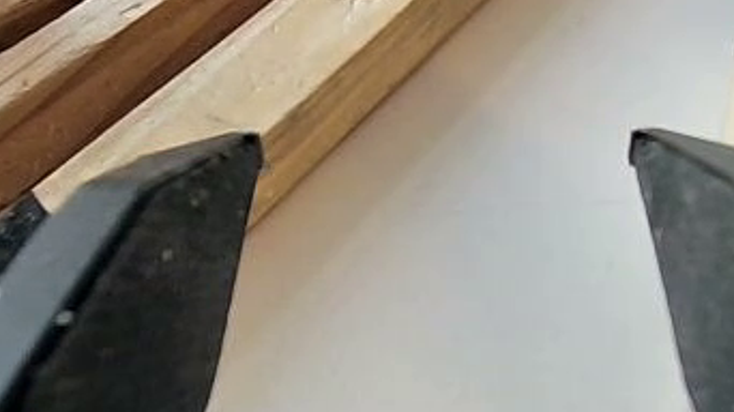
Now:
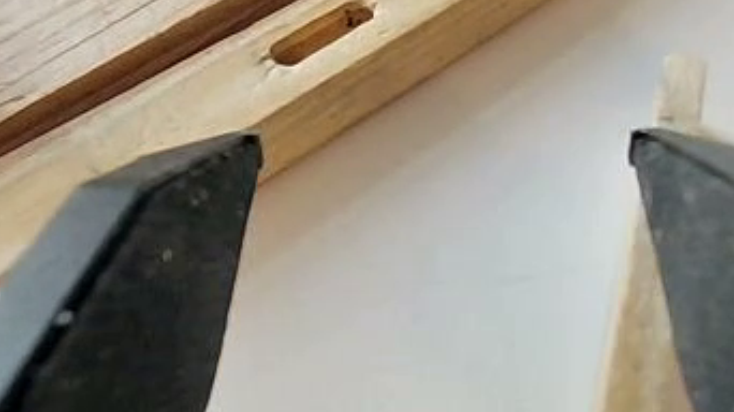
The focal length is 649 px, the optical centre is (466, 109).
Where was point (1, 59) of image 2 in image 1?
out of view
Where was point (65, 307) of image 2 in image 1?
on the gripper
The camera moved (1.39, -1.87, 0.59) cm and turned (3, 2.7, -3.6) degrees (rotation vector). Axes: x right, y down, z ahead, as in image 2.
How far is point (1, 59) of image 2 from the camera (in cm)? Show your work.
Match in image 1: out of view, so can't triangulate
Estimated depth ≈ 15.7 cm
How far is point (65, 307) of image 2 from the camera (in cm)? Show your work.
Match in image 1: it moves with the camera, so can't triangulate
Estimated depth ≈ 5.8 cm
